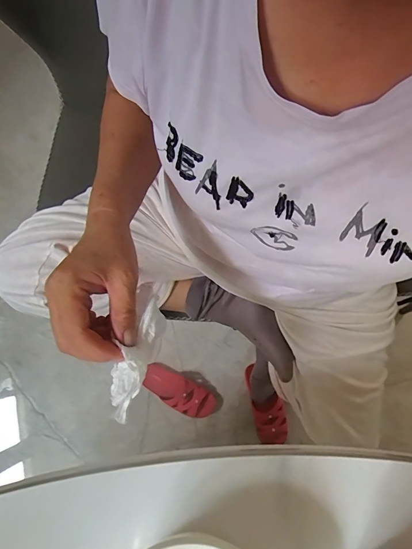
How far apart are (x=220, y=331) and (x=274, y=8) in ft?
2.906

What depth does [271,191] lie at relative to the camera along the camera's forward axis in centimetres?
25.4

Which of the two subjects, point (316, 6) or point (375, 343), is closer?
point (316, 6)

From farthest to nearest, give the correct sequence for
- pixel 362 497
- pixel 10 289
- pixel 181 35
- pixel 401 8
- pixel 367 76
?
1. pixel 10 289
2. pixel 362 497
3. pixel 181 35
4. pixel 367 76
5. pixel 401 8

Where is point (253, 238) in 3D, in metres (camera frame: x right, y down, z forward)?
(0.043, -0.032, 0.304)

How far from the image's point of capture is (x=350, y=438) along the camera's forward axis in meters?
0.537

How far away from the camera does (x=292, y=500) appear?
0.813ft

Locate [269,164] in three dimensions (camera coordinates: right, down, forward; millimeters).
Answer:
(45, -78, 241)

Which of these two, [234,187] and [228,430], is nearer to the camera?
[234,187]

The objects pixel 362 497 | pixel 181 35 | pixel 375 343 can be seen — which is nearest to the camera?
pixel 181 35

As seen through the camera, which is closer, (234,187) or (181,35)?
(181,35)

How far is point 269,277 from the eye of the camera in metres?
0.386

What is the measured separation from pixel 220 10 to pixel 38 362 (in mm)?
1043

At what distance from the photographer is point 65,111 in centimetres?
68.2

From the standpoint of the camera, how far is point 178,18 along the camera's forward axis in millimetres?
215

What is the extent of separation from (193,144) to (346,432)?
50.5 cm

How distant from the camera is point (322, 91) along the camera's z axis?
196mm

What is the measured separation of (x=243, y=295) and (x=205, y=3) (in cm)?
32.7

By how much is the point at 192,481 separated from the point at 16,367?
36.38 inches

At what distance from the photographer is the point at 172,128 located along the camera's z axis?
0.270 meters

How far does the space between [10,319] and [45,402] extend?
0.875 ft

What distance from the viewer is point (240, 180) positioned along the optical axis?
0.839 ft

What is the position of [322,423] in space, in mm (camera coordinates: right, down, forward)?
(192, 245, 557)
